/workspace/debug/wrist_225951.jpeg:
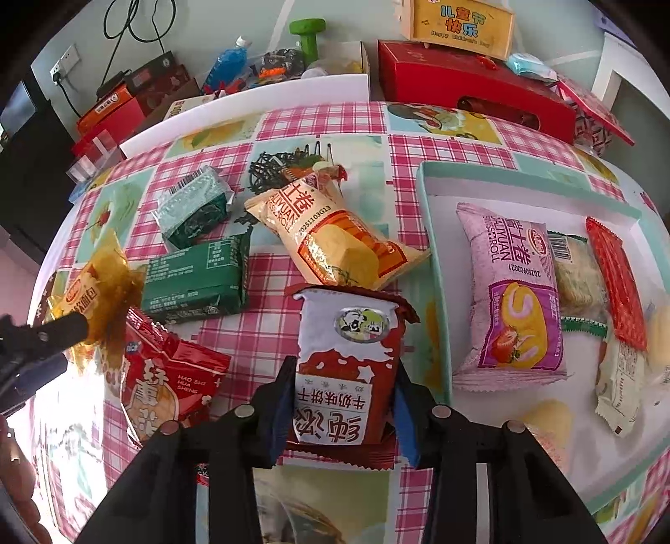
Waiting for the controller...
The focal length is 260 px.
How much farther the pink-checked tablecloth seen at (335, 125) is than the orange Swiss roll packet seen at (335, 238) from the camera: 0.084 m.
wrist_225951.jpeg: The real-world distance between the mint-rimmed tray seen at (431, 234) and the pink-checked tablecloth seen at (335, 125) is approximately 0.162 m.
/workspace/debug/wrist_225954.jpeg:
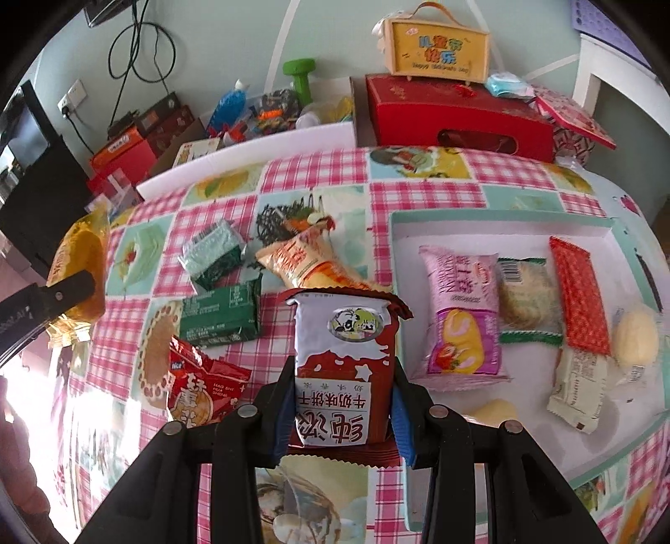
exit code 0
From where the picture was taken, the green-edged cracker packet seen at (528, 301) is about 0.154 m away.
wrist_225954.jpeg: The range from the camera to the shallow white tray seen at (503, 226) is 0.202 m.
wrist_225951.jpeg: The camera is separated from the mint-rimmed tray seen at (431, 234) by 0.125 m.
